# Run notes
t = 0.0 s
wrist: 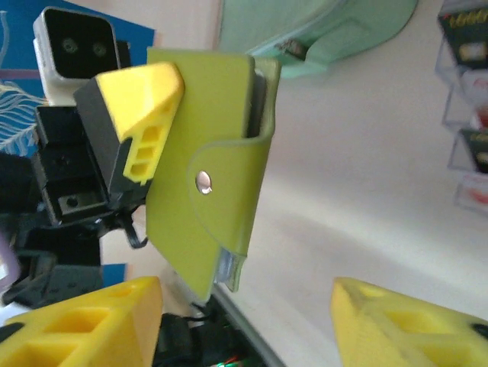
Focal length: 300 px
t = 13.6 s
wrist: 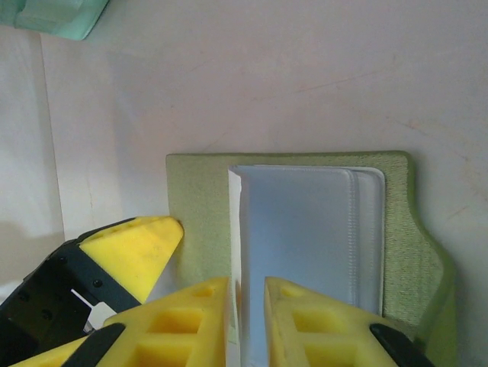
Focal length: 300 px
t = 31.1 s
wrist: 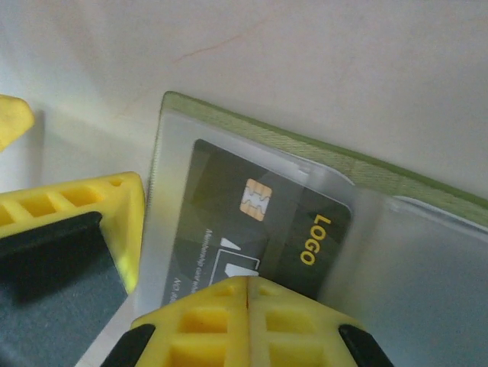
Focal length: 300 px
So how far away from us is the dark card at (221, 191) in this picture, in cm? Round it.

11 centimeters

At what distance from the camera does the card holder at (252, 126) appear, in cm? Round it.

10 centimeters

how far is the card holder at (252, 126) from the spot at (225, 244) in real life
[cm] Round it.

4 centimeters

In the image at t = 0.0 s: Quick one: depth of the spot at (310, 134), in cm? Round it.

38 centimeters

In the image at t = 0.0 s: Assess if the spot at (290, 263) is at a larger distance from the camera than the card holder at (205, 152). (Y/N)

Y

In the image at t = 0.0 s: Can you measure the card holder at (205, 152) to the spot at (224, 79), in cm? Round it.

3 centimeters

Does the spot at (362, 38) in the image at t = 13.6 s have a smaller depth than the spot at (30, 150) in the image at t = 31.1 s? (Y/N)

Y

